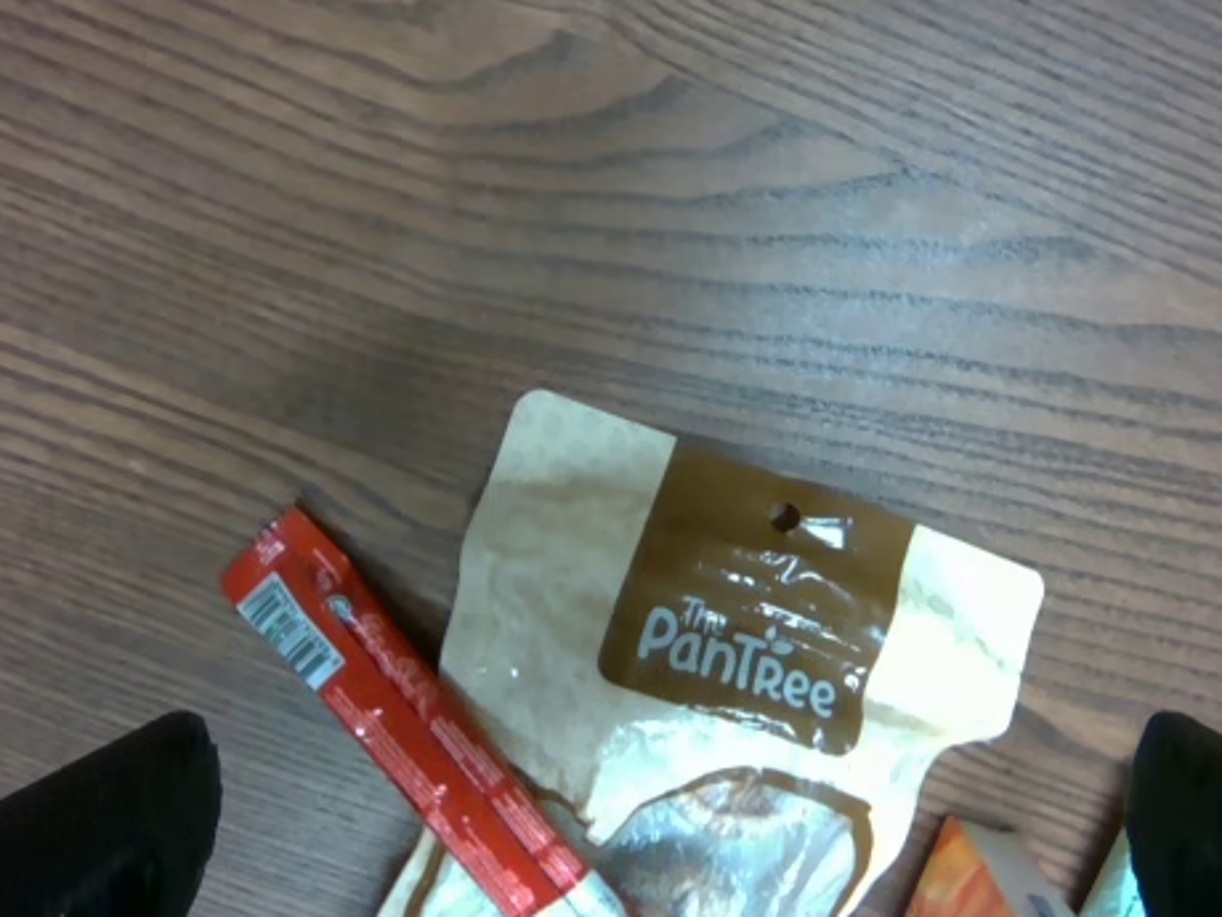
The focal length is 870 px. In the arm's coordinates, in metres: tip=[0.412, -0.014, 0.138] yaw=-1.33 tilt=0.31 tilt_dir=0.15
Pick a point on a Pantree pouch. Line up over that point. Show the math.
Pantree pouch: at (729, 644)
Where the gripper would land: (640, 515)
Error right in the image ~ 0.022 m
Error up in the image ~ -0.031 m
Image right, in the arm's axes = (cos(yaw), sin(yaw)) = (cos(-1.33), sin(-1.33)) = (0.238, -0.971)
Image up, in the arm's axes = (-sin(yaw), cos(yaw)) = (0.971, 0.238)
Move = error right * image right + error up * image up = 0.022 * (0.238, -0.971) + (-0.031) * (0.971, 0.238) = (-0.025, -0.029) m
New position = tip + move = (0.412, -0.014) + (-0.025, -0.029) = (0.387, -0.043) m
Length of the move = sqrt((-0.025)**2 + (-0.029)**2) = 0.038 m
Already lined up (within 0.02 m)? 0.038 >= 0.02, so no
